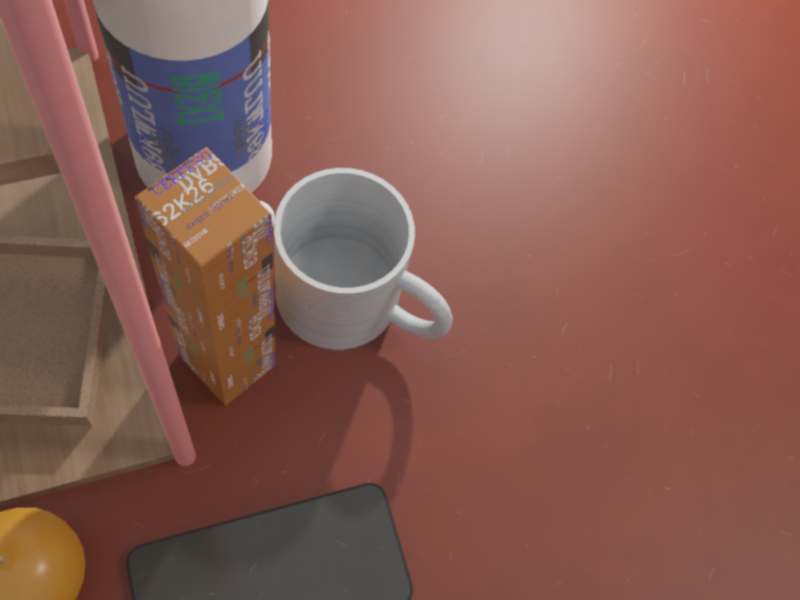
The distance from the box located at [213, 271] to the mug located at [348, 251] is 21.2 cm.
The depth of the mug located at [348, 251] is 62.5 cm.
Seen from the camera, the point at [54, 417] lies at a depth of 54.2 cm.
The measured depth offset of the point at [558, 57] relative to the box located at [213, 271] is 28.9 cm.
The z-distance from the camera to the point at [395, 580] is 54.3 cm.
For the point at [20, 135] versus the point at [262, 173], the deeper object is the point at [262, 173].
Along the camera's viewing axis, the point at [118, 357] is 57.4 cm out.
